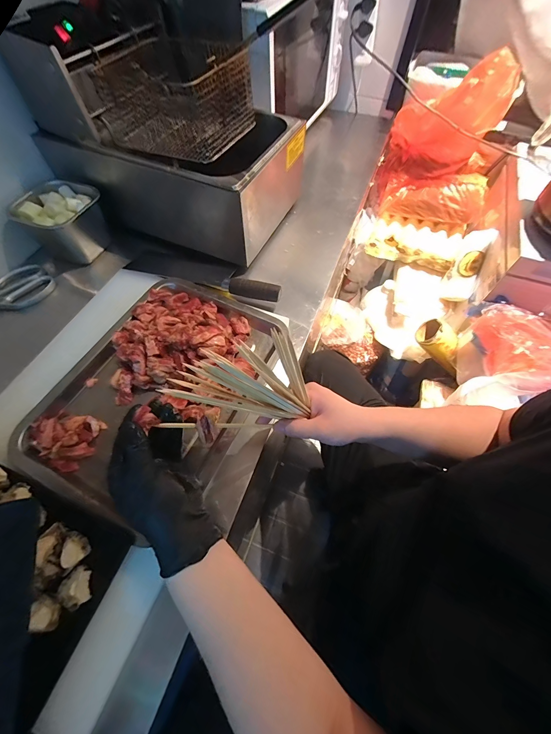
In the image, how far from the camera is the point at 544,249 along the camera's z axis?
61.4 centimetres

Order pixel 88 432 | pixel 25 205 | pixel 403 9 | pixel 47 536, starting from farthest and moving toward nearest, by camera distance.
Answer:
1. pixel 403 9
2. pixel 25 205
3. pixel 88 432
4. pixel 47 536

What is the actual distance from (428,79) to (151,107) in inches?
29.97

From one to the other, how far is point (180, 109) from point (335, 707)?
0.739 metres

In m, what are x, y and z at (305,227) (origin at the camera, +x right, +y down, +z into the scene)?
(0.065, -0.310, 0.644)

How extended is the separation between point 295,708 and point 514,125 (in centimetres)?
131.3

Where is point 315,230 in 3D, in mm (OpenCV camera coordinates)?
(86, -298, 633)

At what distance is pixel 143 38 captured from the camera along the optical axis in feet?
1.614

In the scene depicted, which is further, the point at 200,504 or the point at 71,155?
the point at 71,155

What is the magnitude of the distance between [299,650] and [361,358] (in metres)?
0.824

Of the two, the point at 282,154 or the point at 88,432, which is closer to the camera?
the point at 88,432

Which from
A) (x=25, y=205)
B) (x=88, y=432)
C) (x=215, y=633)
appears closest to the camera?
(x=215, y=633)

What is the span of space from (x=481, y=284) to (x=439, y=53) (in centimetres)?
64.8

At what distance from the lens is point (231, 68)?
0.434 metres

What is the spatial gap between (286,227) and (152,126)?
0.293m

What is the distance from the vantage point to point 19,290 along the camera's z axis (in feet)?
1.732

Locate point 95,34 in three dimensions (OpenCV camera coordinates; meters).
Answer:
(-0.302, -0.557, 0.478)

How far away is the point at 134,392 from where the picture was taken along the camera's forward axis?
42.6 cm

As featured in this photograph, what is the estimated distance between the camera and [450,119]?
0.742m

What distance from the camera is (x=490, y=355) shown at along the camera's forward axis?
2.080ft

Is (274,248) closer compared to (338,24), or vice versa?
(274,248)

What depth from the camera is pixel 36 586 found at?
288 mm

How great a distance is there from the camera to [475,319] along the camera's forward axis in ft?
2.188
